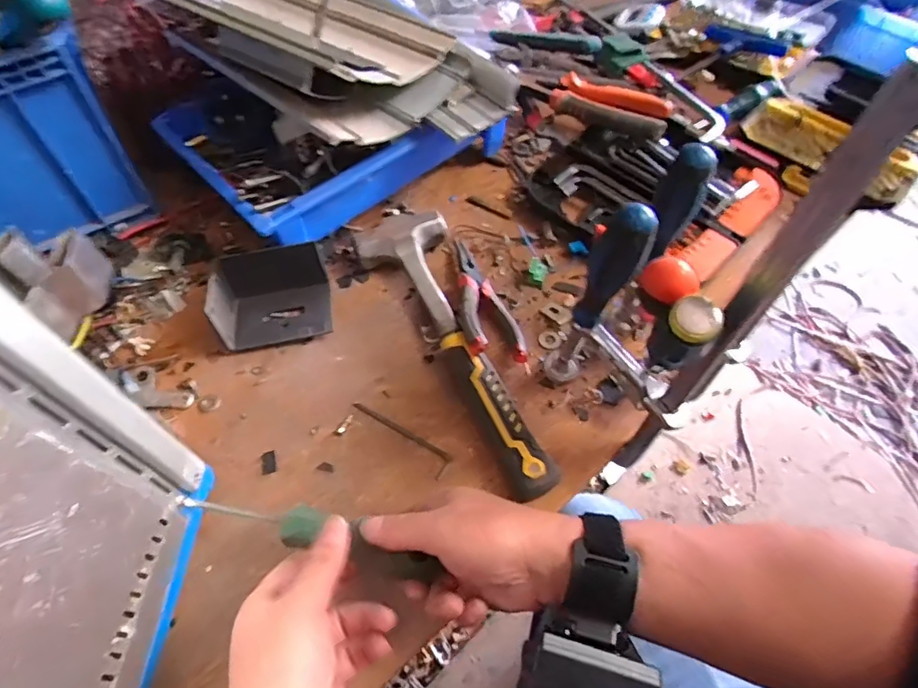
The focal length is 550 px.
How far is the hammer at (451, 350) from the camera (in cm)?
47.9
